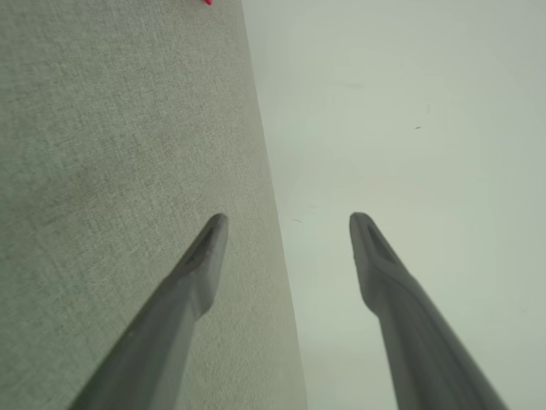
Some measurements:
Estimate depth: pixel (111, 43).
15.3 cm
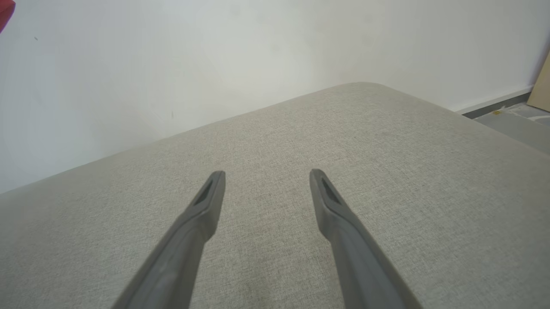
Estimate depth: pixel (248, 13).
47.8 cm
